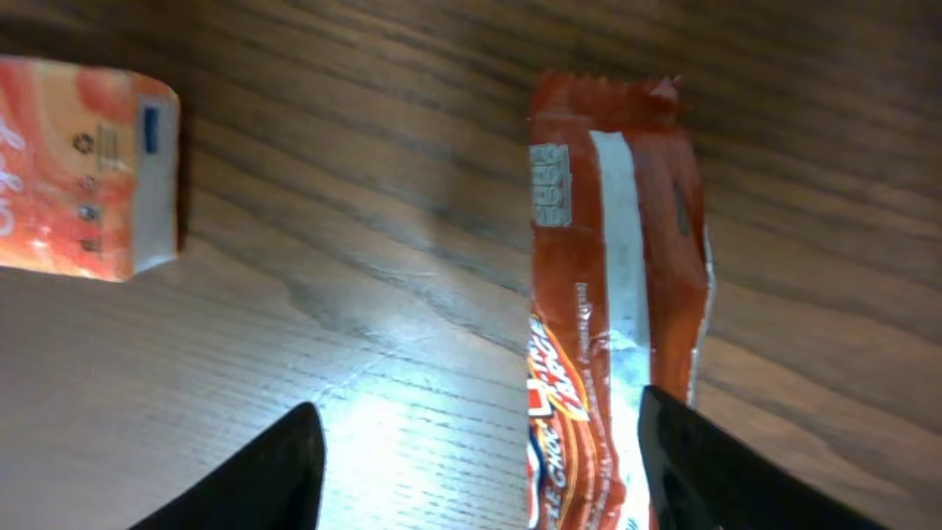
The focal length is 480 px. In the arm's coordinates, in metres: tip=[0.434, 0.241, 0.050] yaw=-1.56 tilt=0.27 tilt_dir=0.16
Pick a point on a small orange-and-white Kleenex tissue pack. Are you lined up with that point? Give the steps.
Small orange-and-white Kleenex tissue pack: at (90, 118)
Where the gripper would land: (474, 345)
Offset right in the picture ≈ -0.094 m
Offset up in the picture ≈ 0.065 m
Picture right, in the arm's axes = (cos(yaw), sin(yaw)) = (cos(-1.56), sin(-1.56)) = (0.011, -1.000)
Picture up, in the arm's axes = (-sin(yaw), cos(yaw)) = (1.000, 0.011)
Move = offset right × picture right + offset up × picture up = -0.094 × (0.011, -1.000) + 0.065 × (1.000, 0.011) = (0.064, 0.095) m
Goal = tip + move = (0.434, 0.241) + (0.064, 0.095) = (0.498, 0.336) m
Distance to move = √(0.064² + 0.095²) = 0.115 m
Lined up (within 0.02 m)? 0.115 ≥ 0.02, so no
